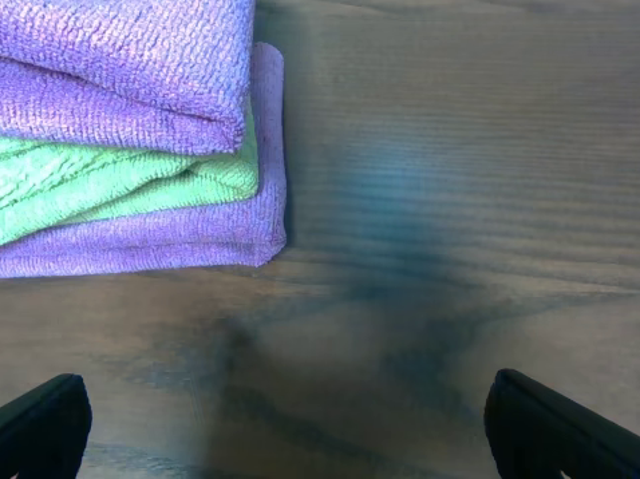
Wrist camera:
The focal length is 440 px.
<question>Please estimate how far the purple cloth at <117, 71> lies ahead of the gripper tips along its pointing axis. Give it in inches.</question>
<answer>2.2</answer>
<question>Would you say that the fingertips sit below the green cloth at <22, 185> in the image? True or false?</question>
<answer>true</answer>
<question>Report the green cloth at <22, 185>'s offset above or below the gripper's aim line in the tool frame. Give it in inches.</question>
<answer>0.9 up</answer>
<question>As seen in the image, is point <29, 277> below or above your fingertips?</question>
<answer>above</answer>
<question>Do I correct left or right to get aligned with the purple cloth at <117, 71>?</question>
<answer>left</answer>
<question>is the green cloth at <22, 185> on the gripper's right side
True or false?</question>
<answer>false</answer>
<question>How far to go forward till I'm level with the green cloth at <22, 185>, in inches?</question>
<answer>2.9</answer>
